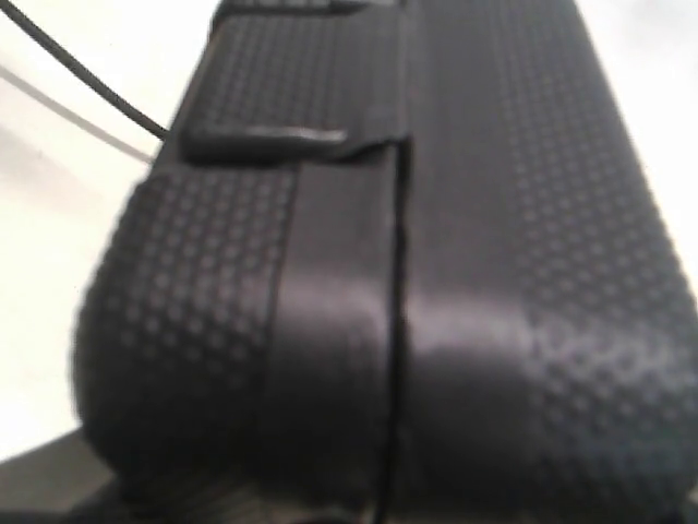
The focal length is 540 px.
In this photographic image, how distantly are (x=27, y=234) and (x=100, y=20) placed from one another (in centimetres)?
21.1

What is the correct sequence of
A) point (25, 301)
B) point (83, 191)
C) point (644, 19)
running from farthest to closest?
1. point (644, 19)
2. point (83, 191)
3. point (25, 301)

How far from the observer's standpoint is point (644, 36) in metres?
0.411

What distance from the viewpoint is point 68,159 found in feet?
1.069

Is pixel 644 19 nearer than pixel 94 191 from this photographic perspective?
No

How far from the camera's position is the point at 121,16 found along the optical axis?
42.6 centimetres

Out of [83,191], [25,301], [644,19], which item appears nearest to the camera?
[25,301]

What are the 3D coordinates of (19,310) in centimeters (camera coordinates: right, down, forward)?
(-15.9, 3.4, 26.2)

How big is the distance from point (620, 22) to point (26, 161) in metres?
0.423

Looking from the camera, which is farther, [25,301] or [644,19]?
[644,19]

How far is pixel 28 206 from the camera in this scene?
29.9cm

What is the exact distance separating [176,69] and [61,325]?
22.0 centimetres

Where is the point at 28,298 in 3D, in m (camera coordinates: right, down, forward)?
(-0.157, 0.029, 0.267)

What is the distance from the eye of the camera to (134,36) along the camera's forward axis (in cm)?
41.6

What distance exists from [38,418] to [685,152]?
489 millimetres

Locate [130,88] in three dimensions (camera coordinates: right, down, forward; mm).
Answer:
(-152, -106, 378)

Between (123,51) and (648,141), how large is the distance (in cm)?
42.6

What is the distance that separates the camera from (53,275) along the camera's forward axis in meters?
0.278

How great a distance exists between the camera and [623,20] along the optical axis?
1.347ft

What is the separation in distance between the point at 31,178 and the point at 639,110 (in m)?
0.448

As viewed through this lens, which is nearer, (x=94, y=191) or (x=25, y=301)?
(x=25, y=301)

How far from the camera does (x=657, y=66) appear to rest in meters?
0.419

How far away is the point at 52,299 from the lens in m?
0.270
